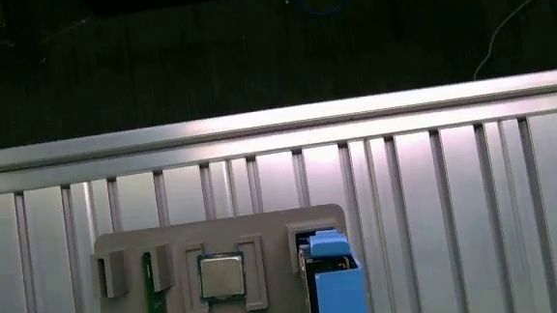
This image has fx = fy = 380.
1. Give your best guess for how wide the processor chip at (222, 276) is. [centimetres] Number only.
3.3
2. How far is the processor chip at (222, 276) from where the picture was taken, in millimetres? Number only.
299
